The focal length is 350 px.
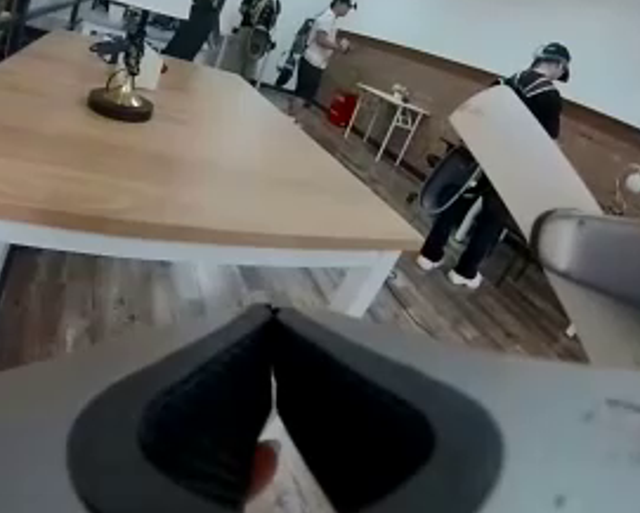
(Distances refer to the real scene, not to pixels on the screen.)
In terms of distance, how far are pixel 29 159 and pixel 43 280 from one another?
3.150ft

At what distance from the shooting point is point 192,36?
4.930 feet

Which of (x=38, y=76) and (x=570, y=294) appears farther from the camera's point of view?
(x=38, y=76)

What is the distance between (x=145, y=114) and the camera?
585 millimetres

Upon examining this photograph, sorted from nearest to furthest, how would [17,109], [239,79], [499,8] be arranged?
[17,109], [239,79], [499,8]

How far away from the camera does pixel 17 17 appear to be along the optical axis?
745 millimetres

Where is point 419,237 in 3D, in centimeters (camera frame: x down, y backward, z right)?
(-3.0, -66.6, 18.1)

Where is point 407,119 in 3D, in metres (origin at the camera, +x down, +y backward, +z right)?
(-1.593, -4.084, 1.101)

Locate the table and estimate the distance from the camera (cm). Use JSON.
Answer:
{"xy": [140, 164], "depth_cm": 46.9}

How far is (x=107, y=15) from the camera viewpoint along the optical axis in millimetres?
1663

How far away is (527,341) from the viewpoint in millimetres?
2141

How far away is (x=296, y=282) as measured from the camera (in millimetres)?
1742

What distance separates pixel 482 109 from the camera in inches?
6.27

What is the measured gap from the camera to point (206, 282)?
1.476m

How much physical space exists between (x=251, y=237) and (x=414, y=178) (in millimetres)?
3913

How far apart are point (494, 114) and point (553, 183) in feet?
0.138

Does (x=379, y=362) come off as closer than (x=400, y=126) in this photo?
Yes

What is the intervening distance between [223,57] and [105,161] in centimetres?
505.0
